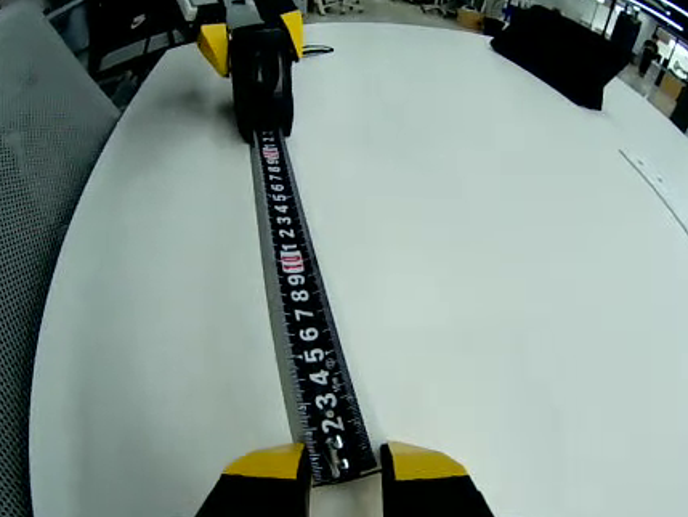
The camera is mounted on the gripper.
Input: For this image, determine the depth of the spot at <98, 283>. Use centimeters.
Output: The estimated depth of the spot at <98, 283> from the camera is 16.4 cm.
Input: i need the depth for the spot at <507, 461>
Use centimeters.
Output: Relative to the camera, the spot at <507, 461> sits at a depth of 11.9 cm.
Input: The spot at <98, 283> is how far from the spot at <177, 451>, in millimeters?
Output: The straight-line distance between the spot at <177, 451> and the spot at <98, 283> is 113 mm.
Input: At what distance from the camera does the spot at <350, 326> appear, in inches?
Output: From the viewpoint of this photo, the spot at <350, 326> is 6.2 in away.
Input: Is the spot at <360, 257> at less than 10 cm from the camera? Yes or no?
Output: no
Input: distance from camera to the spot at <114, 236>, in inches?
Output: From the viewpoint of this photo, the spot at <114, 236> is 7.3 in away.
